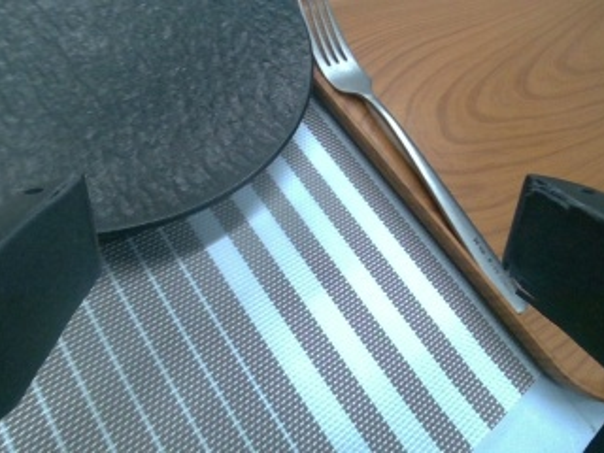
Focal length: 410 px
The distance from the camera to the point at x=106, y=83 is 18.2 cm.
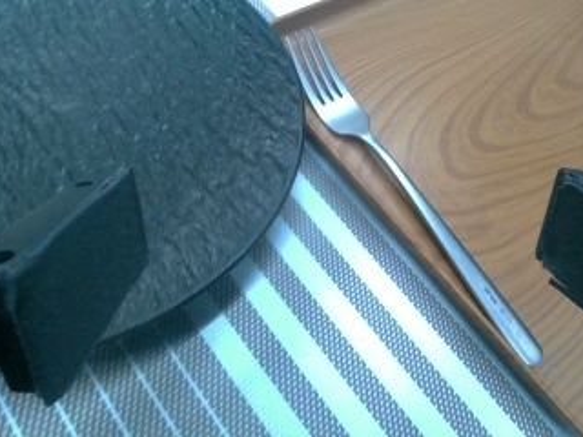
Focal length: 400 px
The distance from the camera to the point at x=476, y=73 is 23.5 cm.
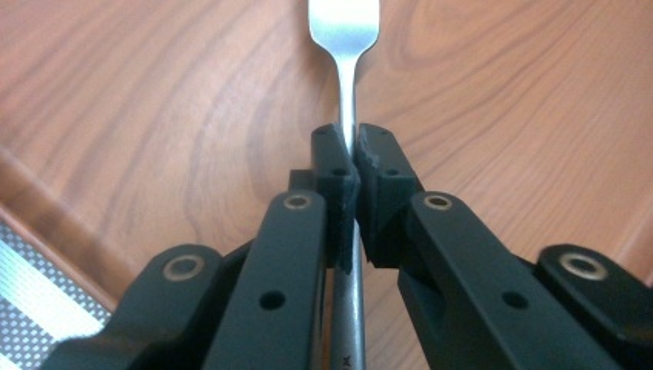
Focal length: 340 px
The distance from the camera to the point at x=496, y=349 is 4.7 cm.
